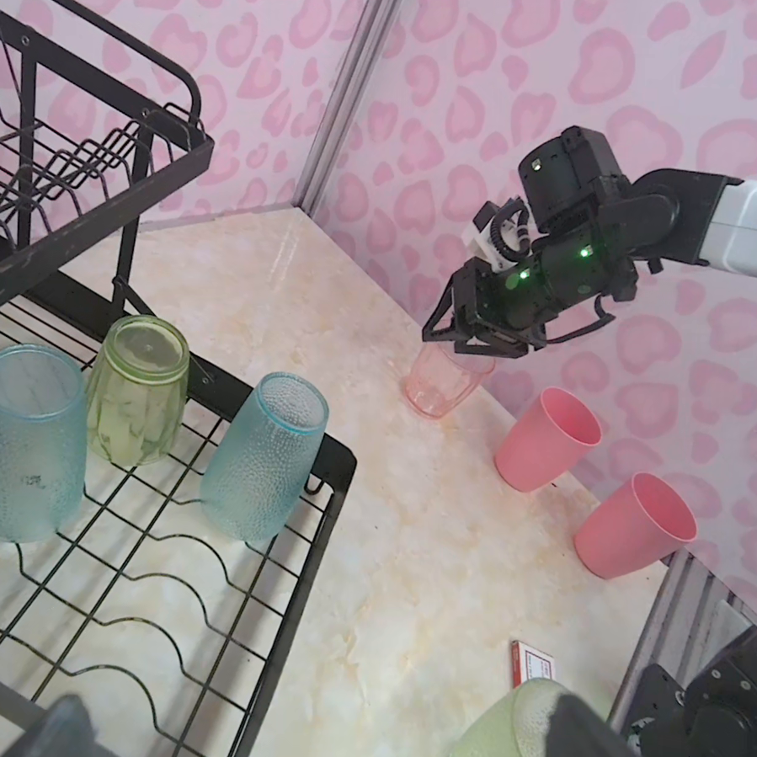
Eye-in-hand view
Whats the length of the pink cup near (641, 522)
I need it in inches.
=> roughly 4.8 inches
